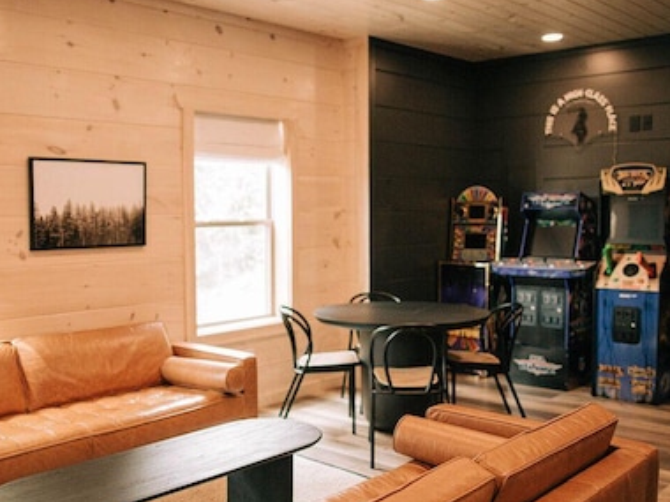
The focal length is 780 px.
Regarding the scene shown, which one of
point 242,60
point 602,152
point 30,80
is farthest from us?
point 602,152

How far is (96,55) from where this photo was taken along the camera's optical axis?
14.8 ft

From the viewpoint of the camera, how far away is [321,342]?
19.8 ft

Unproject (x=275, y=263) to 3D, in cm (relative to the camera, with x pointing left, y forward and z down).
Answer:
(45, 582, 9)

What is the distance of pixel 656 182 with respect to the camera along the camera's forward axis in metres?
5.77

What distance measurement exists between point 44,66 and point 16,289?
1.25 metres

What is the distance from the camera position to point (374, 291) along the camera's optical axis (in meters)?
6.03

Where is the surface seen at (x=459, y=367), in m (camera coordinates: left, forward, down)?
(-0.78, 4.92, 0.73)

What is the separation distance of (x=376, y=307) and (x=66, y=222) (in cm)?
206

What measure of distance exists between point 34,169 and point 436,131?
3.62 meters

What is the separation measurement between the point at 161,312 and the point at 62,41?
173cm

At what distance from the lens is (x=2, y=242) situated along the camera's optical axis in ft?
13.5

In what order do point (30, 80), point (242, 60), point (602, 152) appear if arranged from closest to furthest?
1. point (30, 80)
2. point (242, 60)
3. point (602, 152)

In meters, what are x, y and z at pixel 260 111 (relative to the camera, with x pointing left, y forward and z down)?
(0.53, 5.49, -0.98)

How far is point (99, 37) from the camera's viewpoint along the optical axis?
4.53m

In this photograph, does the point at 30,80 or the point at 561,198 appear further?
the point at 561,198

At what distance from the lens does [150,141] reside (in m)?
4.82

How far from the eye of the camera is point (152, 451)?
122 inches

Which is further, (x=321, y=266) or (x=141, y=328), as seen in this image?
(x=321, y=266)

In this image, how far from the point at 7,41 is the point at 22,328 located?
1559 mm

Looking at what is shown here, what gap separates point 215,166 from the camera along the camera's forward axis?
5.44 meters

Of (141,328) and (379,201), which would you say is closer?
(141,328)

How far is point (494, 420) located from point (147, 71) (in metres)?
3.11
